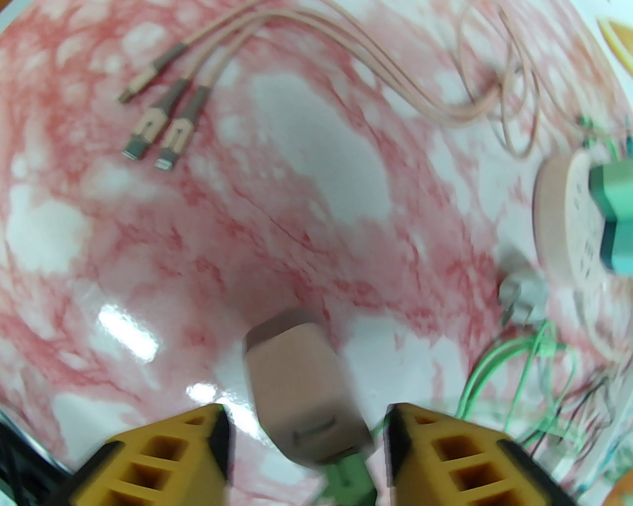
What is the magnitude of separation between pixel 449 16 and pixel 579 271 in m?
0.185

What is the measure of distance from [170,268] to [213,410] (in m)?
0.065

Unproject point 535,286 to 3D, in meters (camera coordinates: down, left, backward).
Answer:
(0.018, -0.127, -0.152)

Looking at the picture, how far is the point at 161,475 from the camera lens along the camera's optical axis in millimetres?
57

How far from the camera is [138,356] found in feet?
0.408

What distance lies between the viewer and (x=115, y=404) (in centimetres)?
12.1

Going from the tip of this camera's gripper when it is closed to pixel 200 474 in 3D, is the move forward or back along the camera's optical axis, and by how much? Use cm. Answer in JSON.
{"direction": "back", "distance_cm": 3.5}

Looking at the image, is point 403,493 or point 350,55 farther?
point 350,55

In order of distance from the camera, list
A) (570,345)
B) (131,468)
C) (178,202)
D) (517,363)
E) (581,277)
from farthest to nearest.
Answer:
1. (570,345)
2. (517,363)
3. (581,277)
4. (178,202)
5. (131,468)

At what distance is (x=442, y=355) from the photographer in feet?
0.537

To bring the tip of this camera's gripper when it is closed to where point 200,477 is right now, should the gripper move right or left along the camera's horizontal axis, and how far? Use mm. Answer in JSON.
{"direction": "left", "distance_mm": 18}

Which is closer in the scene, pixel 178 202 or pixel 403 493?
pixel 403 493

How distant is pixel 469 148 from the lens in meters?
0.162

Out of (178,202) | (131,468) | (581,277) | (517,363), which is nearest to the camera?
(131,468)

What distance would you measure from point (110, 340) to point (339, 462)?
0.348ft

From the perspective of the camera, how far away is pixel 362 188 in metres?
0.146

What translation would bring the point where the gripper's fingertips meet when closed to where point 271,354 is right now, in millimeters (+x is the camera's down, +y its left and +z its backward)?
(-17, 5, -1)

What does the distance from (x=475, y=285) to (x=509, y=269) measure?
3.1 centimetres

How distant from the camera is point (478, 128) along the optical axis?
16.4 cm

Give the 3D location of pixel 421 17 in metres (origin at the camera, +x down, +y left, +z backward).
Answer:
(-0.144, -0.069, -0.152)

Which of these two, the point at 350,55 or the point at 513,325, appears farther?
the point at 513,325

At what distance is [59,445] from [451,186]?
25.2 centimetres

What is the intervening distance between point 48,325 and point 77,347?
18mm

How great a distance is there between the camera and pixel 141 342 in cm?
12.5

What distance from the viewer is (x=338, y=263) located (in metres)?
0.145

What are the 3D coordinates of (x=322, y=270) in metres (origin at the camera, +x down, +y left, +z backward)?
(0.007, -0.006, -0.143)

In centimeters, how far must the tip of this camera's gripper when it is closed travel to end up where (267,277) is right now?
5.9
